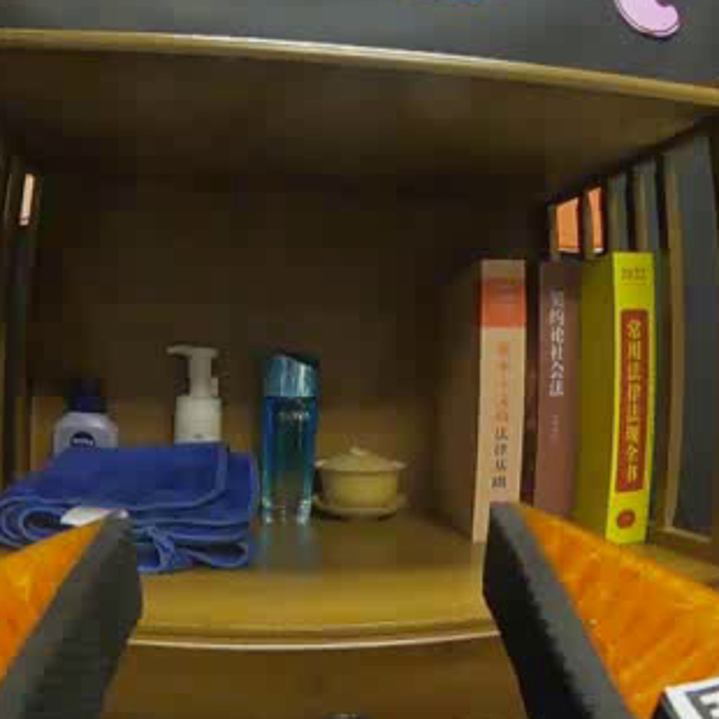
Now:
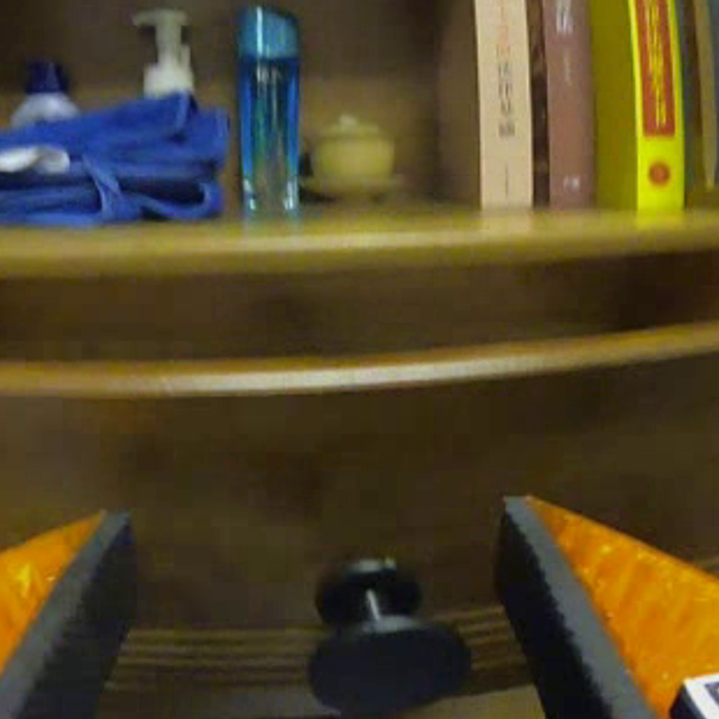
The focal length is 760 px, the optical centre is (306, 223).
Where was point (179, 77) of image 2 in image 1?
[209, 409]
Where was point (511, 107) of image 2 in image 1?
[504, 464]
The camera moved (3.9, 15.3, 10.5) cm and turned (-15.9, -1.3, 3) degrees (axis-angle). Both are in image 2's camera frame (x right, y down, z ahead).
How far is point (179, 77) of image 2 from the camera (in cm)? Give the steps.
In image 1: (209, 409)
Lens distortion: too large to triangulate
Depth ≈ 68.7 cm
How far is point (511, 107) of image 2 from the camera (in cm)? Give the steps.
In image 1: (504, 464)
Lens distortion: too large to triangulate
Depth ≈ 55.3 cm
